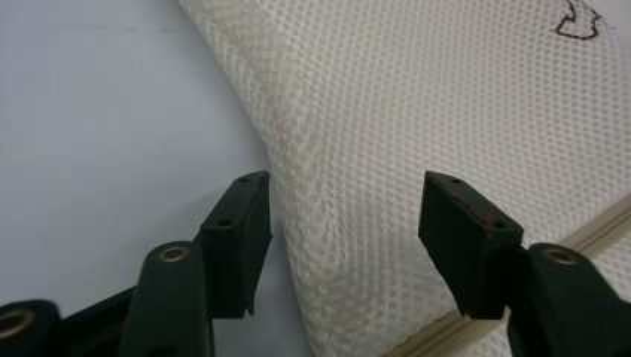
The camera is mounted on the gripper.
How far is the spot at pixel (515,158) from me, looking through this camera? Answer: The spot at pixel (515,158) sits about 16.6 cm away.
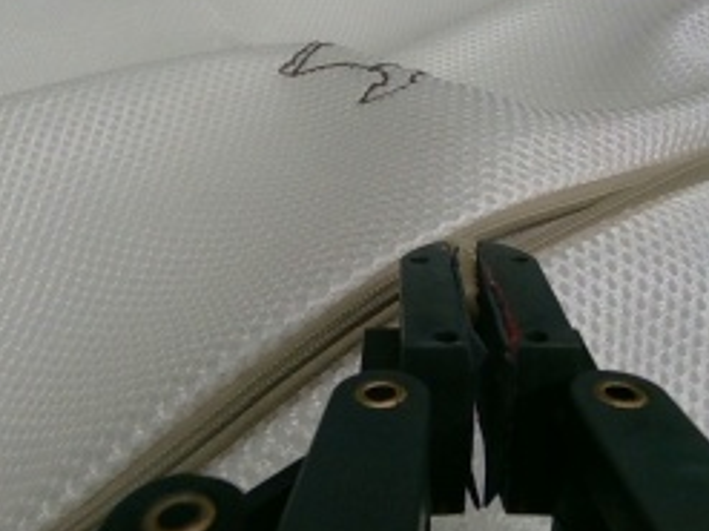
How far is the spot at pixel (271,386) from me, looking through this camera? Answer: The spot at pixel (271,386) sits about 13.7 cm away.
